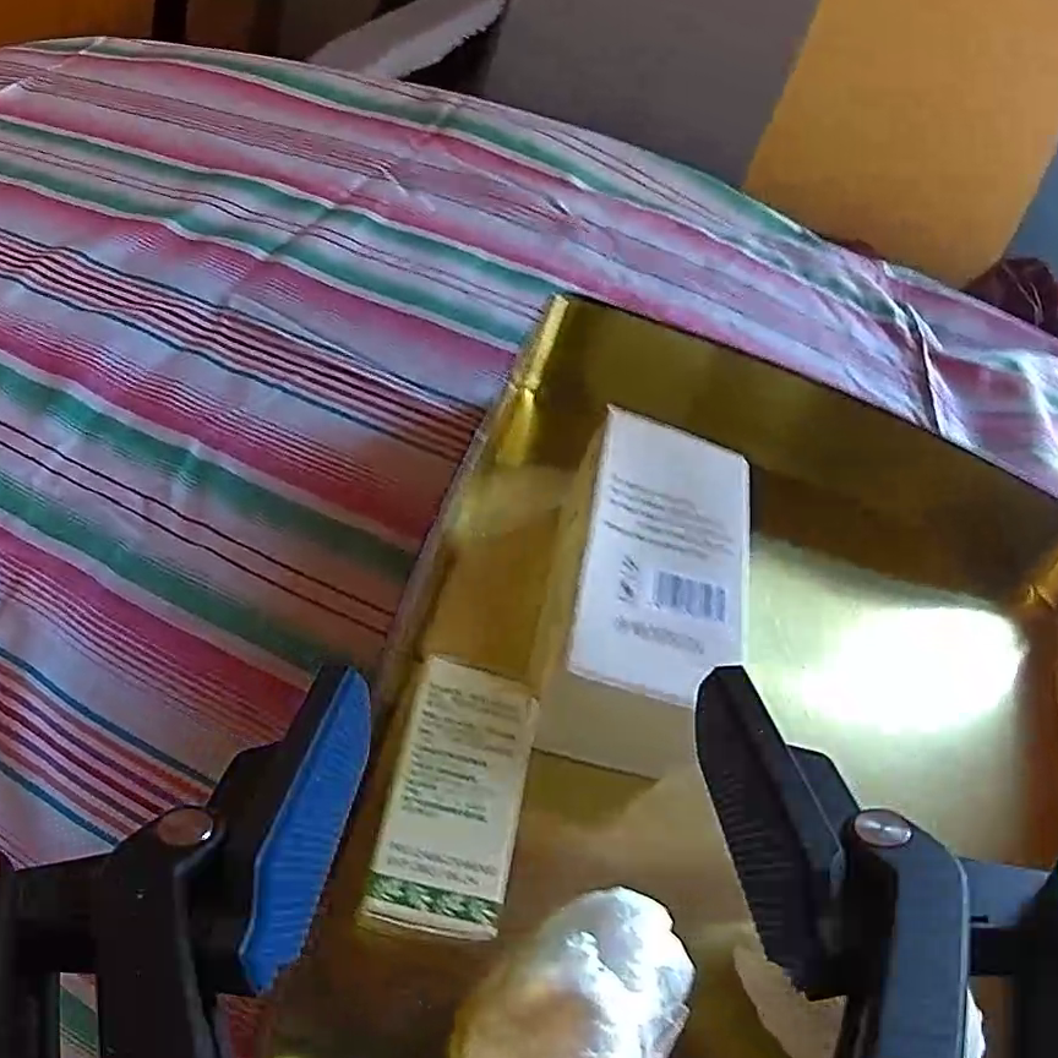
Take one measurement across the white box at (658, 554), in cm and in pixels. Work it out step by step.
Real size ≈ 10.6 cm
Edge pixels: (613, 767), (685, 434)
Size in pixels = √((685 - 613)² + (767 - 434)²) = 341 px
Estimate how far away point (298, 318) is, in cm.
31.5
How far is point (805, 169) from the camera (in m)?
0.875
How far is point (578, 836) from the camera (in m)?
0.199
